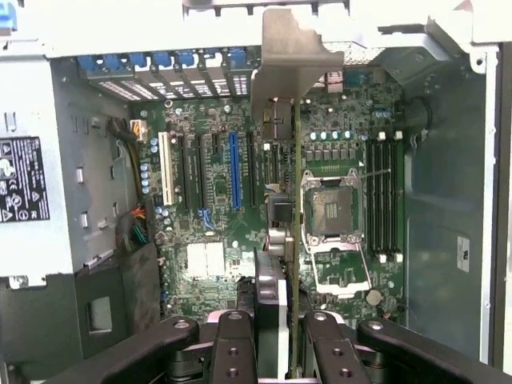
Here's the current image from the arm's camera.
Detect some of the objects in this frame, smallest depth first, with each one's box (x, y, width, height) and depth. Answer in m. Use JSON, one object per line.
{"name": "blue plastic object", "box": [129, 53, 17, 15], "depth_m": 0.254}
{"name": "blue plastic object", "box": [152, 51, 20, 17], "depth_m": 0.255}
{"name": "blue plastic object", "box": [178, 50, 16, 16], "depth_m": 0.255}
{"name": "blue plastic object", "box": [229, 48, 17, 18], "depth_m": 0.255}
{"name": "blue plastic object", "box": [77, 55, 23, 16], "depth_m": 0.255}
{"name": "blue plastic object", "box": [103, 54, 20, 16], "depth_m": 0.256}
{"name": "blue plastic object", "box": [198, 209, 16, 21], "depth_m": 0.376}
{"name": "blue plastic object", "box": [228, 132, 14, 78], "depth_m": 0.381}
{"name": "green motherboard", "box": [132, 70, 273, 255], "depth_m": 0.383}
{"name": "CPU processor", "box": [306, 186, 48, 50], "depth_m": 0.388}

